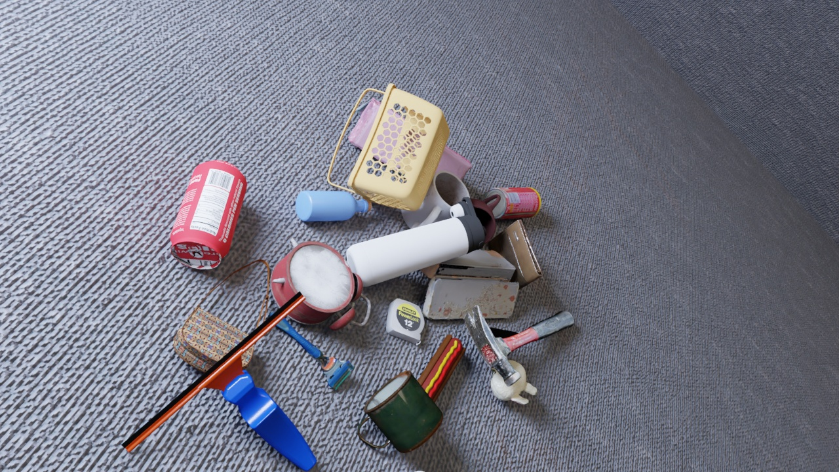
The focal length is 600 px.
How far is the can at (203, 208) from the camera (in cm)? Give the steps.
Edge pixels: (227, 162), (191, 267)
Actual size ≈ 15.0 cm
Apparent size = sqrt((227 - 191)^2 + (267 - 162)^2) = 111 px
Distance = focal length * actual size / apparent size = 600 * 15.0 / 111 = 81.1 cm
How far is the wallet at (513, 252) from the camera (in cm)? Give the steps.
Edge pixels: (503, 230), (537, 279)
Actual size ≈ 11.4 cm
Apparent size = sqrt((537 - 503)^2 + (279 - 230)^2) = 60 px
Distance = focal length * actual size / apparent size = 600 * 11.4 / 60 = 114.0 cm
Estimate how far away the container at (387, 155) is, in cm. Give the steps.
Edge pixels: (414, 95), (368, 202)
Actual size ≈ 19.6 cm
Apparent size = sqrt((414 - 368)^2 + (202 - 95)^2) = 116 px
Distance = focal length * actual size / apparent size = 600 * 19.6 / 116 = 101.4 cm
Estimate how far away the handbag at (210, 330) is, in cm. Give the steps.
Edge pixels: (177, 354), (270, 268)
Actual size ≈ 16.7 cm
Apparent size = sqrt((270 - 177)^2 + (354 - 268)^2) = 127 px
Distance = focal length * actual size / apparent size = 600 * 16.7 / 127 = 78.9 cm
